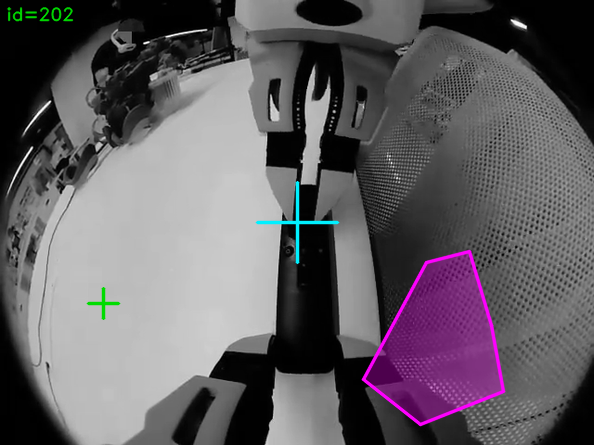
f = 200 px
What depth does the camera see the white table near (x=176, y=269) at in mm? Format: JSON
{"estimate_mm": 146}
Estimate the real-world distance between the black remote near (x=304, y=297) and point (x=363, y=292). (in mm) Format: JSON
{"estimate_mm": 47}
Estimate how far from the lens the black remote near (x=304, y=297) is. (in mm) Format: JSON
{"estimate_mm": 121}
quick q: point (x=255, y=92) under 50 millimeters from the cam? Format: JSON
{"estimate": false}
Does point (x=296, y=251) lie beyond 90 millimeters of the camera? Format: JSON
{"estimate": true}
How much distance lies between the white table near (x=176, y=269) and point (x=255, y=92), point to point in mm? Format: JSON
{"estimate_mm": 152}
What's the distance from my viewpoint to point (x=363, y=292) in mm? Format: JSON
{"estimate_mm": 138}
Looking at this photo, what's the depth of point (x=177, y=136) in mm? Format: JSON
{"estimate_mm": 268}
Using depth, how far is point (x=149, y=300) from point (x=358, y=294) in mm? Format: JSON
{"estimate_mm": 182}
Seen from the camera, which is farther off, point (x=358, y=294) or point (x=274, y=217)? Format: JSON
{"estimate": "point (x=274, y=217)"}
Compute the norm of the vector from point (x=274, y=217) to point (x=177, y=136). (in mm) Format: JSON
{"estimate_mm": 294}
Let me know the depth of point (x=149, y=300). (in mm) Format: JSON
{"estimate_mm": 130}
